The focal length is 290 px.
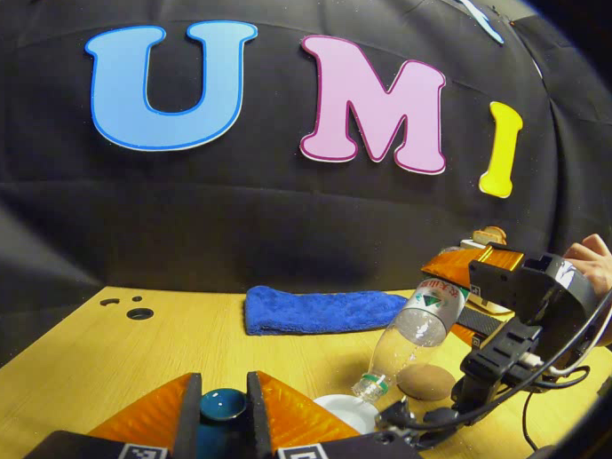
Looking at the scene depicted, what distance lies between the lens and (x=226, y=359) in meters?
0.374

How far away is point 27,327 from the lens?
1.186 ft

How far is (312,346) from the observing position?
1.462ft

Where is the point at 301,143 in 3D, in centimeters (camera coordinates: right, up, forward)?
(-0.1, 18.5, 52.9)

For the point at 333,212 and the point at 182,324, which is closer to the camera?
the point at 182,324

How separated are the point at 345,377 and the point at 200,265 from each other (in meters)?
0.395

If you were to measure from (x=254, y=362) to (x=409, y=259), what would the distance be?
1.579ft

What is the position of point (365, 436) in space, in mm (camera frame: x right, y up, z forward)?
(27, -74, 70)

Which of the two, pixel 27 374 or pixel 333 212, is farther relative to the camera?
pixel 333 212

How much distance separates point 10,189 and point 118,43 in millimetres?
433

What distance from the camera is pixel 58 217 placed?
1.436 ft

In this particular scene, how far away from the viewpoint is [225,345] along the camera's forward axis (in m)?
0.414

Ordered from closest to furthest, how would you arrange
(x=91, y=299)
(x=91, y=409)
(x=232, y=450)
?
1. (x=232, y=450)
2. (x=91, y=409)
3. (x=91, y=299)

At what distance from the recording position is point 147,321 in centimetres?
44.4

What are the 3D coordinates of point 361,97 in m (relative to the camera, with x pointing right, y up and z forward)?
(0.134, 0.304, 0.530)

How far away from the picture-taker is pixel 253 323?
0.476 m

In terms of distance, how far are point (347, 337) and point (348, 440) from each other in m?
0.450

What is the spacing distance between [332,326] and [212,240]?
1.002ft

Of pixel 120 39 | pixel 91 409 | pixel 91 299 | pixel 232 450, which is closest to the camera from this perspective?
pixel 232 450

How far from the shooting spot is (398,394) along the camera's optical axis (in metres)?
0.312

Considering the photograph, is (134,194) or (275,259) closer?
(134,194)

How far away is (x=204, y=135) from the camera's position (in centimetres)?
46.6

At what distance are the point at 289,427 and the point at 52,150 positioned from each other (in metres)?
0.632
